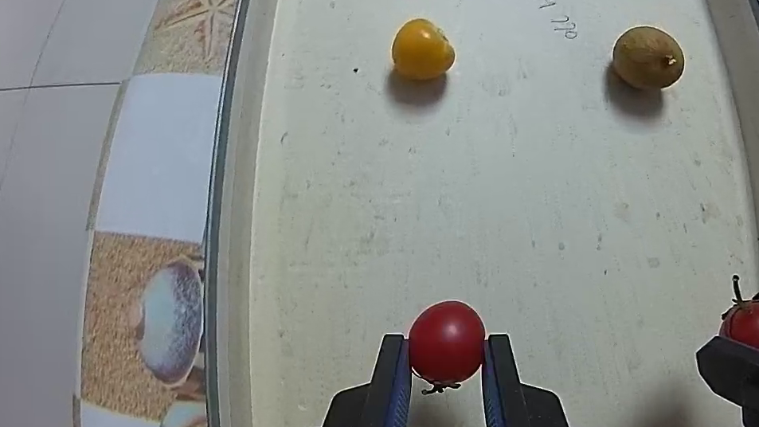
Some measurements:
(1) Looking at the gripper camera image, is the yellow tomato at [422, 48] narrower than 50 mm?
A. Yes
B. No
Solution: A. Yes
(2) left or right: which way does the red cherry tomato at [446, 342] go to reach the white shallow tray at [260, 13]?
A. left
B. right
Solution: A. left
(3) Please state how far the brown longan at [647, 57] has to travel left/right, up/down and forward/back, in directions relative to the camera, to get to the white shallow tray at [260, 13].
A. 147 mm to the right, then 17 mm up, then 3 mm back
B. 147 mm to the left, then 17 mm up, then 3 mm back
Solution: B. 147 mm to the left, then 17 mm up, then 3 mm back
